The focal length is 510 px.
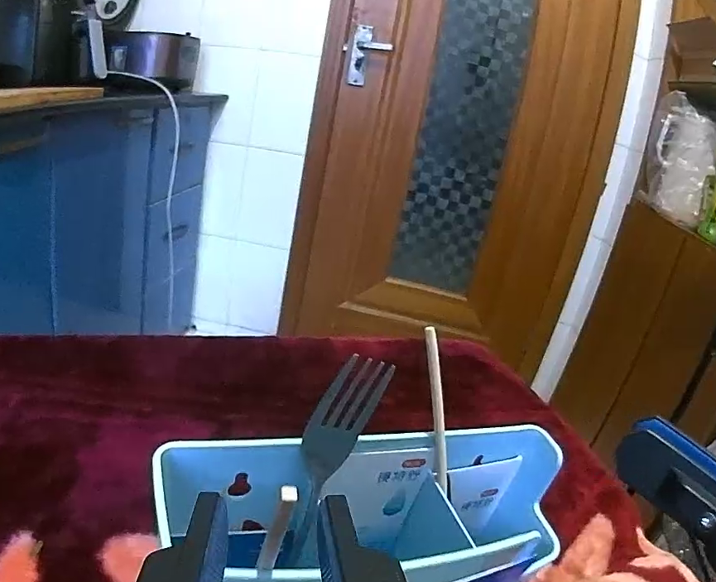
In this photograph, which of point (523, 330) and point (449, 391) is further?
point (523, 330)

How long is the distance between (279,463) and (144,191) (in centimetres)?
104.1

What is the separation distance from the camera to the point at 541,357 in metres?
1.603

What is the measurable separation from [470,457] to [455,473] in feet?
0.035

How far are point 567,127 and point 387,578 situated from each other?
1505mm

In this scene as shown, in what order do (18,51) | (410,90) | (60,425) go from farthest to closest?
(410,90)
(18,51)
(60,425)

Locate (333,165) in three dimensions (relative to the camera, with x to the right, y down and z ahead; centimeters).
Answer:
(-6.0, -35.7, 143.0)

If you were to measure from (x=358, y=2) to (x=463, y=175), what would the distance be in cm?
57.1

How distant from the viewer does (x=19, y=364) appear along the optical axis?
1.161ft

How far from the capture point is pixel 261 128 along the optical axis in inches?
56.41

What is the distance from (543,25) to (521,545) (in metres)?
1.457

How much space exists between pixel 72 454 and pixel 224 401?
13.0 cm

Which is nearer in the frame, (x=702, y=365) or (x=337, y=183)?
(x=702, y=365)

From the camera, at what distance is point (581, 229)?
1446mm

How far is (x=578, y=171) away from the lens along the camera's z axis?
4.556ft

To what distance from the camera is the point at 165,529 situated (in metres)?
0.139

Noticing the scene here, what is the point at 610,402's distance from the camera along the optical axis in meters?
1.149

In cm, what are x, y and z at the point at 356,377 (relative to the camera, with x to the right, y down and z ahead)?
(0.0, 3.3, 19.2)

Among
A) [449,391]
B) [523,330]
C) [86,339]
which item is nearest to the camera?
[86,339]

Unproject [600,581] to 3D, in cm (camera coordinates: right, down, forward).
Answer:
(18.2, 19.3, 29.1)

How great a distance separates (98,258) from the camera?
0.934 m

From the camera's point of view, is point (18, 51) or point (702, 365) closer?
point (702, 365)

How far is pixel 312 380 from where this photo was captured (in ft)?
1.452
